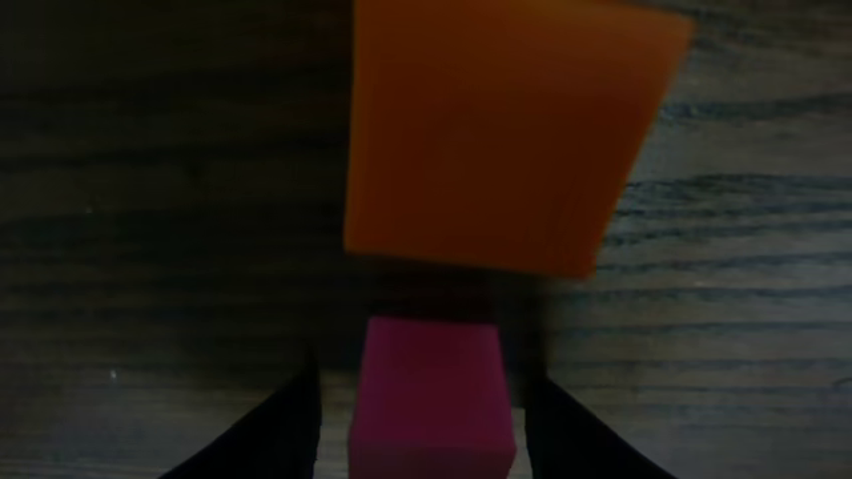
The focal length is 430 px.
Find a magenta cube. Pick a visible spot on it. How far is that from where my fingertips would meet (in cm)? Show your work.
Where the fingertips would meet: pixel (417, 400), depth: about 9.6 cm
Magenta cube: pixel (430, 433), depth: about 6.5 cm
Ahead = object depth - fingertip depth = 6.5 - 9.6 = -3.1 cm
Right of the fingertips: about 0.2 cm
Down from the fingertips: about -0.6 cm
Distance = sqrt(ahead^2 + right^2 + down^2) = sqrt((-3.1)^2 + 0.2^2 + (-0.6)^2) = 3.2 cm
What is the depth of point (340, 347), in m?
0.090
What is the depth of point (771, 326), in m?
0.084
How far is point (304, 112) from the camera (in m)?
0.063
